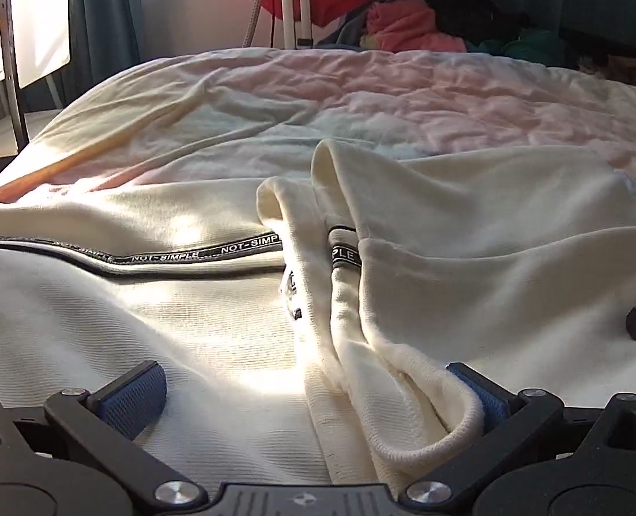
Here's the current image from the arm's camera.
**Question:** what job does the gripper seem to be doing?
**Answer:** it looks like it's handling or folding a piece of clothing on a bed.

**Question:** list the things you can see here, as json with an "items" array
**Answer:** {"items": ["cream garment with black lettered trim", "pastel bedding", "black gripper with blue finger pads", "dark curtain", "pile of colourful fabric", "white poles"]}

**Question:** What is the distance between the camera and the cream sweatshirt @ (x=198, y=325), in m? Reply in plain English.
**Answer:** Judging by eye, the cream sweatshirt @ (x=198, y=325) is 0.200 meters from the camera.

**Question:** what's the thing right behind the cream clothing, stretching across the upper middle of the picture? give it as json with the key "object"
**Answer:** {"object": "pastel multicoloured bedding"}

**Question:** I'd like the distance from the camera to the point @ (x=36, y=31). Use m. Reply in plain English.
**Answer:** In this image, the depth of the point @ (x=36, y=31) is roughly 0.933 meters.

